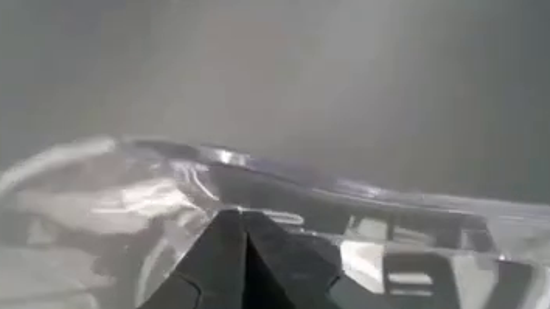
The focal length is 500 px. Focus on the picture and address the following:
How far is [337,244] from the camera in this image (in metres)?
0.157

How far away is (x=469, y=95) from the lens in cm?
16.3

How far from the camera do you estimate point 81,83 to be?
16.5 cm

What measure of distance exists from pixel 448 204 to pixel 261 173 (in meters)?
0.056

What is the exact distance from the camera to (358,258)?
0.512ft

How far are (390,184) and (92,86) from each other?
10.2cm

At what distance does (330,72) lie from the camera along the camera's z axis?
0.539 ft

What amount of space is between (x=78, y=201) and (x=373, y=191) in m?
0.094

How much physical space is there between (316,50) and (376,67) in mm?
20

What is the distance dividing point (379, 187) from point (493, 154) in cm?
3.5

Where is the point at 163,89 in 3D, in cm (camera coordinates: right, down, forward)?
(-3.7, -2.2, 16.4)

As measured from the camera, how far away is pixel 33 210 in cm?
15.9

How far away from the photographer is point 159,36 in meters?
0.166

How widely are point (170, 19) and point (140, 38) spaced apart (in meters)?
0.012

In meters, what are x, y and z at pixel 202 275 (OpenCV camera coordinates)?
(-0.010, 0.017, 0.071)

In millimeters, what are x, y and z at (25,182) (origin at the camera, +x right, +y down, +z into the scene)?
(-84, 10, 160)

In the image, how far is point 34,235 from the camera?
0.158 meters

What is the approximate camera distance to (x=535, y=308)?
0.508 ft
